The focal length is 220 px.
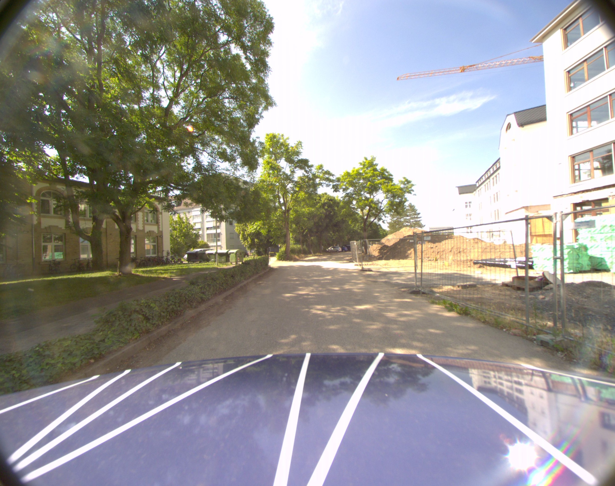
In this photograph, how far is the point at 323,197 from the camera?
3699 cm

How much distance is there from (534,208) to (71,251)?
52.2 metres

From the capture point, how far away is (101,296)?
293 inches

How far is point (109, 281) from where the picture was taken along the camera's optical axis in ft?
33.0

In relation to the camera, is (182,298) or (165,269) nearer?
(182,298)

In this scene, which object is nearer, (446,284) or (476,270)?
(446,284)

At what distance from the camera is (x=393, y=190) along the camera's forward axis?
70.6 ft

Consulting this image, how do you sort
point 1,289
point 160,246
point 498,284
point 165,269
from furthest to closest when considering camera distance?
point 160,246, point 165,269, point 1,289, point 498,284

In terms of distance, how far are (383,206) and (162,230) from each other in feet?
84.7

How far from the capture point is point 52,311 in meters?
5.87

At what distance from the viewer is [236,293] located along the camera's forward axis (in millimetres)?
7958

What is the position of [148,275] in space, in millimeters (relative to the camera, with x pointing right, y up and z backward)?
(-9920, -1848, -13380)

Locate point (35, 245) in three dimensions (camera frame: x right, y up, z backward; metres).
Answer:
(-20.73, 0.02, -16.38)

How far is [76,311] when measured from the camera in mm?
5758

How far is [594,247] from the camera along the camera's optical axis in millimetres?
10380

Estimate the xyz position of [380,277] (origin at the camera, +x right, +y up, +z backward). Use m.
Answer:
(3.95, -1.74, -11.80)

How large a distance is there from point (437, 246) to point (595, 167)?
16.9 meters

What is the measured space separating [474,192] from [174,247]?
273 feet

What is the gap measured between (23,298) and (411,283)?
572 inches

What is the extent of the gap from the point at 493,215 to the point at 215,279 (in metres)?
65.8

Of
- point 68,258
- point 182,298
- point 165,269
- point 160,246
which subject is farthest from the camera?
point 160,246

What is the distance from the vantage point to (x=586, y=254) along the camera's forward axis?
34.7ft

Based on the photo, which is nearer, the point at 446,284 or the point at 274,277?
the point at 446,284
